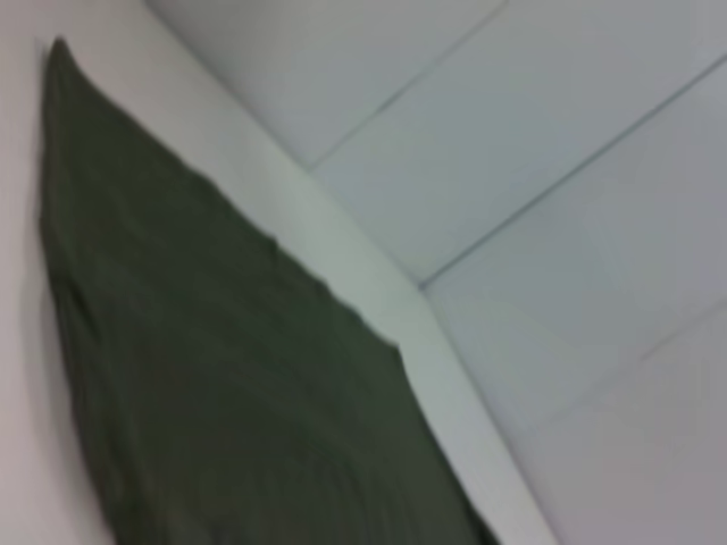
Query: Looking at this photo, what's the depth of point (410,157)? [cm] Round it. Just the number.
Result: 112
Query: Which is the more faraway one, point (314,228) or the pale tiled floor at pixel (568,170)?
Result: pale tiled floor at pixel (568,170)
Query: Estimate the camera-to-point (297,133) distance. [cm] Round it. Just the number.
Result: 104
